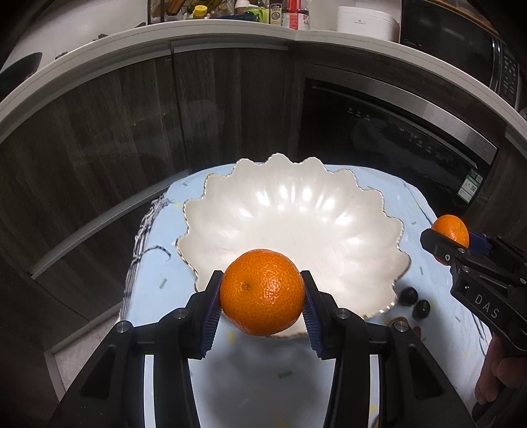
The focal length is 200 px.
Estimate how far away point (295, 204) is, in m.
0.328
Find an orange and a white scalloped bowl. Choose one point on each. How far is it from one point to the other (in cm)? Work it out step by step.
Orange: pixel (262, 293), depth ≈ 8.9 cm
White scalloped bowl: pixel (312, 214), depth ≈ 32.0 cm
Offset in the image plane ≈ 9.5 cm
Depth offset = 32.0 - 8.9 = 23.1 cm
Total distance = √(offset in the image plane² + depth offset²) = √(9.5² + 23.1²) = 25.0 cm
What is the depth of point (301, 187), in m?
0.329
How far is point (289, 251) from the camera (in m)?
0.272
